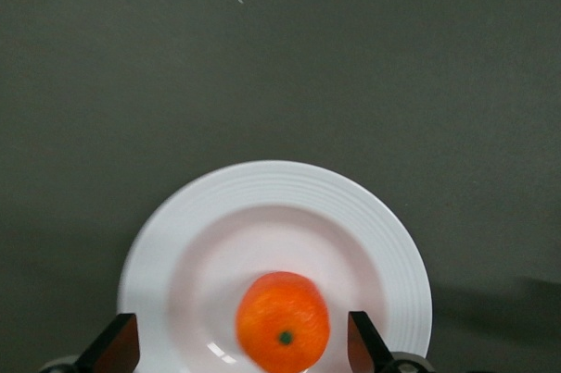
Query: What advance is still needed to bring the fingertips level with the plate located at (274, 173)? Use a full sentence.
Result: The axial distance from the jaws to the plate located at (274, 173) is 9.5 cm.
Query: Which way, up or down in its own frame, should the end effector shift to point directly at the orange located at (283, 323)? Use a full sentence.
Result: In the gripper's own frame, pointing straight at the orange located at (283, 323) requires the gripper to move down.
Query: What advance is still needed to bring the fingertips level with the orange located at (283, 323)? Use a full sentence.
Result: The axial distance from the jaws to the orange located at (283, 323) is 6.3 cm.
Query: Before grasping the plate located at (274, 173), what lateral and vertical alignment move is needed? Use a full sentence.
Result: Pointing the fingers straight at the plate located at (274, 173) calls for a shift of 1.5 cm to the right and 7.3 cm up.
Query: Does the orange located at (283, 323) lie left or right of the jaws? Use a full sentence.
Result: In the photo, the orange located at (283, 323) is found to the right of the gripper.
